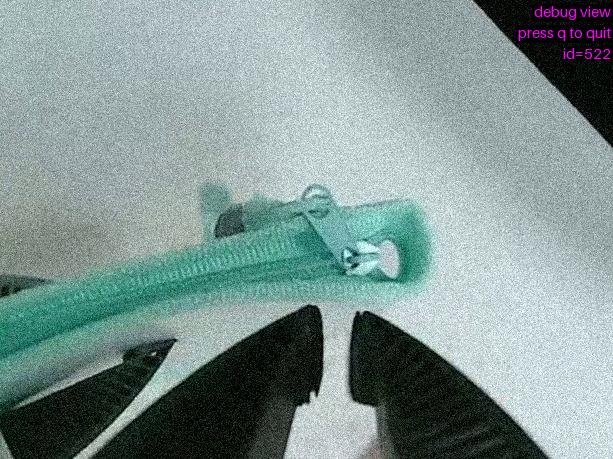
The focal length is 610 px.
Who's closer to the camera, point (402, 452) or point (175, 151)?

point (402, 452)

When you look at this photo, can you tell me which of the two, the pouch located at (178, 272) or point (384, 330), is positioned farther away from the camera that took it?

pouch located at (178, 272)

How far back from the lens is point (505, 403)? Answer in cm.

36.5

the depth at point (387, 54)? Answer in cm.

41.7

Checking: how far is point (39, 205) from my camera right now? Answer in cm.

34.9

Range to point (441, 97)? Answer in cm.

41.4

